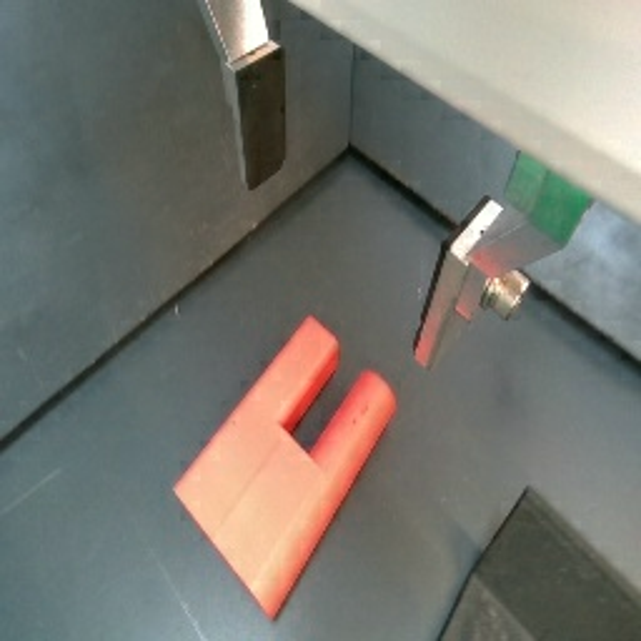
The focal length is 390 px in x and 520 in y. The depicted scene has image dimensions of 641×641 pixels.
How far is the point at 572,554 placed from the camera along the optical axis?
0.534 feet

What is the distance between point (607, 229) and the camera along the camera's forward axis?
0.243 metres

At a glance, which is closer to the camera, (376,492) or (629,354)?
(376,492)

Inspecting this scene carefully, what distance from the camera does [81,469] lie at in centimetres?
20.8

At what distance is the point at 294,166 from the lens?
298 millimetres

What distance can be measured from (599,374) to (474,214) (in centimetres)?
19.3

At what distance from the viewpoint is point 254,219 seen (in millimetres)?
281

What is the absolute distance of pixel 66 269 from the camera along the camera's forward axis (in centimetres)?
21.9

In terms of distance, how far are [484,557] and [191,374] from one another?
17.3 cm

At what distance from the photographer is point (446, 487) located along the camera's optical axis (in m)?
0.209

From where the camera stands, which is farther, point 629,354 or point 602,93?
point 629,354

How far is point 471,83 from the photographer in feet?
0.211

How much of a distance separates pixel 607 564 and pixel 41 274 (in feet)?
0.951

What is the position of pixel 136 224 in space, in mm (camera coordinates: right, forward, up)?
(-108, 238, 45)

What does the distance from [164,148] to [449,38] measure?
0.219 meters

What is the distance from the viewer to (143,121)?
23.7 cm

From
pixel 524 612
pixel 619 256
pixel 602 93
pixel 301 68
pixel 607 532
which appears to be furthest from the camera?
pixel 301 68

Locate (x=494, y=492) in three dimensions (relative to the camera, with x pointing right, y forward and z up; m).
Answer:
(0.097, 0.208, -0.068)

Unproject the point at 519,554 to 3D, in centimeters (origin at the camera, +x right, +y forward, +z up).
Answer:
(9.2, 17.3, -7.7)

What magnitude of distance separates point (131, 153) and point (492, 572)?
257 mm

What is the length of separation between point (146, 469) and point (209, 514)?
54mm

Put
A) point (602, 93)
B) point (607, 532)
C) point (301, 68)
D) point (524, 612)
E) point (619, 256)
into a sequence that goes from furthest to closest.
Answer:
point (301, 68), point (619, 256), point (607, 532), point (524, 612), point (602, 93)

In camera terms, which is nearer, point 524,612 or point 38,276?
point 524,612
